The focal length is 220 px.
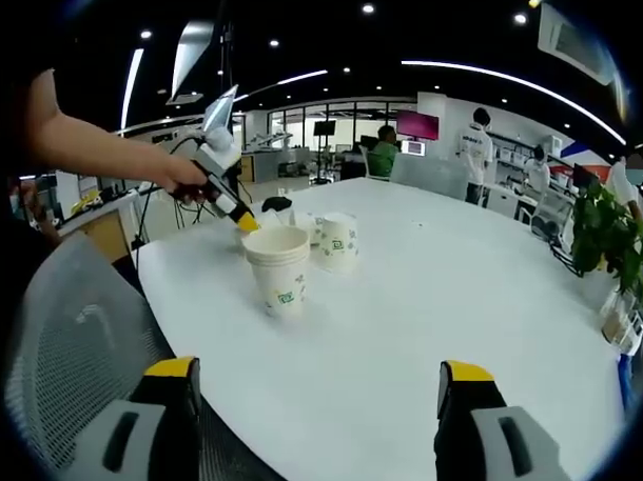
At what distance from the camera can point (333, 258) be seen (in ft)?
1.15

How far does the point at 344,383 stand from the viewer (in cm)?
18.0

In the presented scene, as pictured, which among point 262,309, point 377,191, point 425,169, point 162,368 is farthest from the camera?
point 425,169

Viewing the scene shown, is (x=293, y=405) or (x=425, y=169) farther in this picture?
(x=425, y=169)

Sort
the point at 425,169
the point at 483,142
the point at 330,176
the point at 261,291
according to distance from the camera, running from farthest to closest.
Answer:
the point at 330,176
the point at 483,142
the point at 425,169
the point at 261,291

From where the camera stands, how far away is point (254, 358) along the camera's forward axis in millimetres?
203

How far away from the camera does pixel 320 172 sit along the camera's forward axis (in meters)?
4.83

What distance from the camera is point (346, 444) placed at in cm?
12.1

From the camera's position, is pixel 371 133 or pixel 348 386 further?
pixel 371 133

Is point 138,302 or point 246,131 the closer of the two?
point 138,302

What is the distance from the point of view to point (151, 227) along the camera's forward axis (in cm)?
203.4

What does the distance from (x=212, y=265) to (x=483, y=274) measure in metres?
0.52

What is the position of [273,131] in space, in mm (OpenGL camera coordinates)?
(-1255, 2943, -5330)

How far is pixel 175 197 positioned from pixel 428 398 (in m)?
0.46

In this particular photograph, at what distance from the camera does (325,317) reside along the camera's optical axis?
0.27m

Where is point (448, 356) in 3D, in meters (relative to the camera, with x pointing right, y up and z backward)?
(0.147, -0.130, -0.200)

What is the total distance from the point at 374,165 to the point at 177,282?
90.90 inches

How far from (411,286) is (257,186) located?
4476 millimetres

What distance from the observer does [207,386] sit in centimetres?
16.2

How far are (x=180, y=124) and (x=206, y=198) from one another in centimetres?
656.1

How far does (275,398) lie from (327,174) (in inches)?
191.80

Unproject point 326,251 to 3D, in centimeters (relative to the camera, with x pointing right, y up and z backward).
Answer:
(0.7, -1.7, -35.2)

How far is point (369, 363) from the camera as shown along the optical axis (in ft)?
0.66
